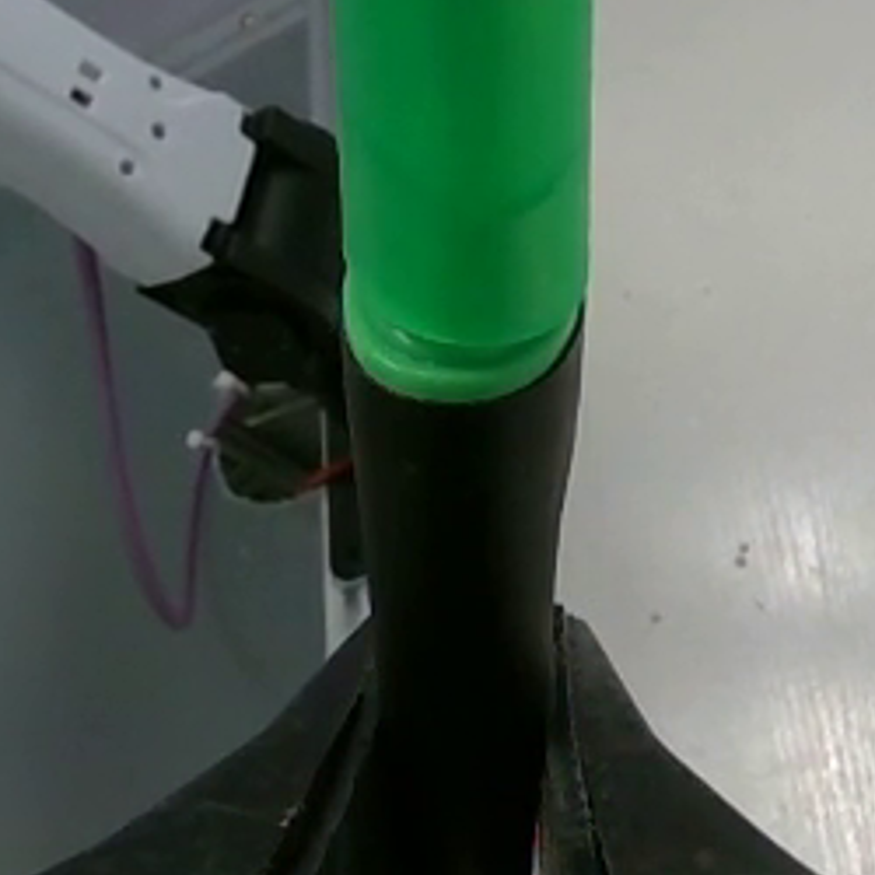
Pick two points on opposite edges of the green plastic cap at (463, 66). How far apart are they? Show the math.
Real span ≈ 1.4 cm
Edge pixels: (337, 66), (589, 66)
Apparent span = 589 − 337 = 252 px
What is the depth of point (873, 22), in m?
0.576
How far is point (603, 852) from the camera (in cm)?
8.3
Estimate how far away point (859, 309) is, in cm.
52.7
